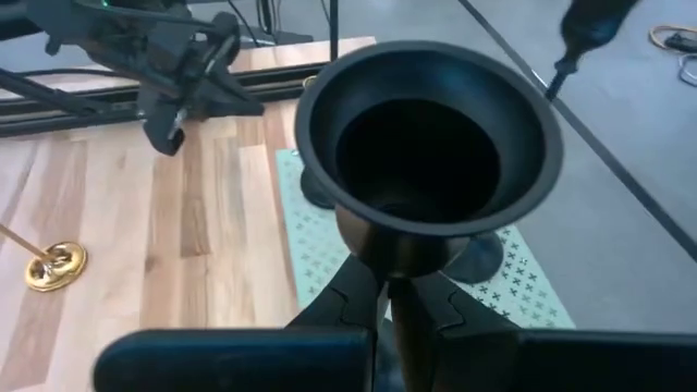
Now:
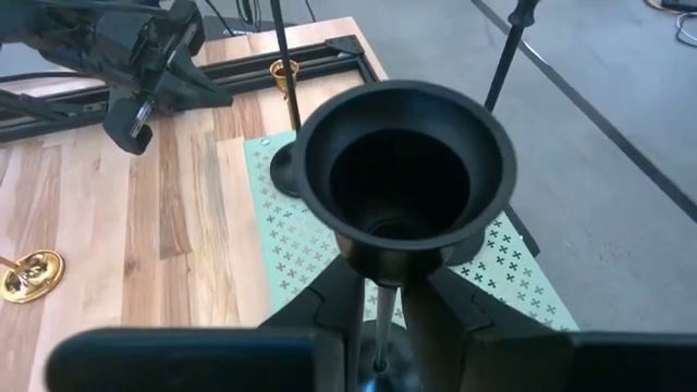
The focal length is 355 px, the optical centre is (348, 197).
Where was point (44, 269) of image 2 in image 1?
[68, 260]
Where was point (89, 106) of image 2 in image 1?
[118, 104]
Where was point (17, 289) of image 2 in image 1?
[41, 277]
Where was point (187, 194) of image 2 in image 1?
[209, 196]
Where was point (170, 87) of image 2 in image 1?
[207, 94]
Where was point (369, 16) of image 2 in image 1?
[383, 34]
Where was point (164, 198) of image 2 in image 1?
[187, 199]
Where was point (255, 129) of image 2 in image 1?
[277, 137]
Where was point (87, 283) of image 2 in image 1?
[108, 277]
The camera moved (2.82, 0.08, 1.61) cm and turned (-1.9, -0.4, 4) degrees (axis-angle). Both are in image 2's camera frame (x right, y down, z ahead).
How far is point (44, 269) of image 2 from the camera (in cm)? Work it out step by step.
Match in image 1: (68, 260)
Lens distortion: small
Corrected for the turn = (68, 260) rotated by (1.9, 0.4, -4) degrees = (78, 267)
Shift in x = 78 - 44 = 34 px
Pixels from centre = 78 - 348 = -270 px
Depth = (focal length * move right - pixels from centre * move ahead) / shift = (355 * 2.82 - (-270) * 1.61) / 34 = (1001.1 - (-434.7)) / 34 = 1435.8 / 34 = 42.2 cm
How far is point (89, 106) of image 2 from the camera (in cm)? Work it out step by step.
Match in image 1: (118, 104)
Lens distortion: small
Corrected for the turn = (118, 104) rotated by (1.9, 0.4, -4) degrees = (113, 108)
Shift in x = 113 - 89 = 24 px
Pixels from centre = 113 - 348 = -235 px
Depth = (focal length * move right - pixels from centre * move ahead) / shift = (355 * 2.82 - (-235) * 1.61) / 24 = (1001.1 - (-378.35)) / 24 = 1379.45 / 24 = 57.5 cm
